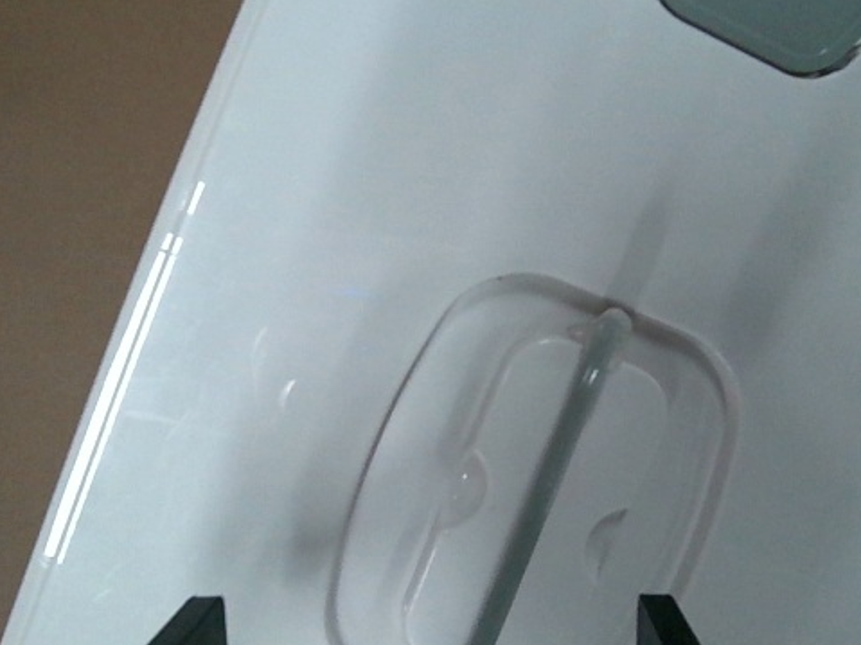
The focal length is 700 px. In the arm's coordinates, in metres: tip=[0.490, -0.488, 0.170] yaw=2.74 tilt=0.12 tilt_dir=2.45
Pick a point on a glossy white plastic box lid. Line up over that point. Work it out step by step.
Glossy white plastic box lid: pixel (489, 232)
Spot straight below the gripper: (427, 559)
Error right in the image ≈ 0.019 m
Error up in the image ≈ 0.090 m
Image right, in the arm's axes = (cos(yaw), sin(yaw)) = (cos(2.74), sin(2.74)) = (-0.920, 0.391)
Image up, in the arm's axes = (-sin(yaw), cos(yaw)) = (-0.391, -0.920)
Move = error right × image right + error up × image up = 0.019 × (-0.920, 0.391) + 0.090 × (-0.391, -0.920) = (-0.053, -0.075) m
Target = tip + move = (0.490, -0.488) + (-0.053, -0.075) = (0.437, -0.563) m
Distance to move = √((-0.053)² + (-0.075)²) = 0.092 m
Lined up to begin with (within 0.02 m)? 0.092 ≥ 0.02, so no
